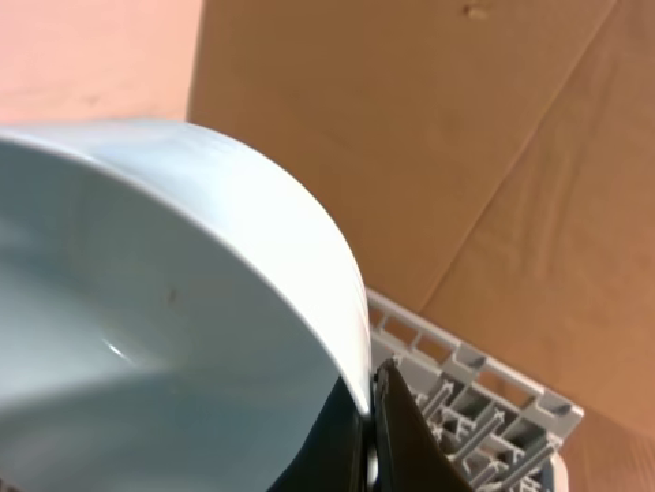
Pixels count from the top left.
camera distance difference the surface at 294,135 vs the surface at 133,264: 0.424 m
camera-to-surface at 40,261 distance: 0.129 m
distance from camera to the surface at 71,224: 0.126 m
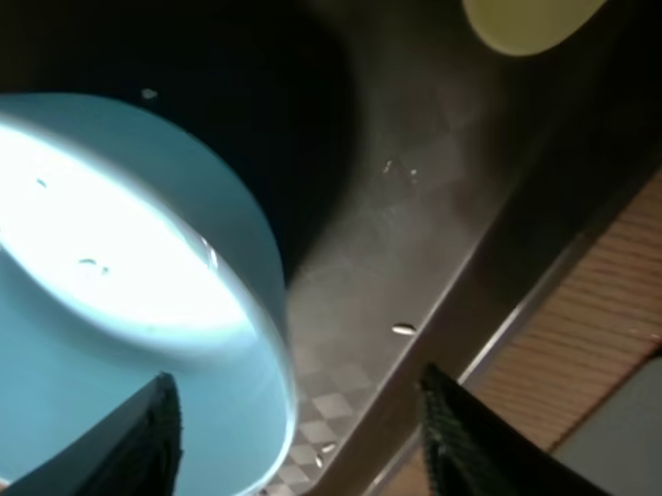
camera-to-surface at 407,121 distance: 0.106 m
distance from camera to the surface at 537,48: 0.093 m
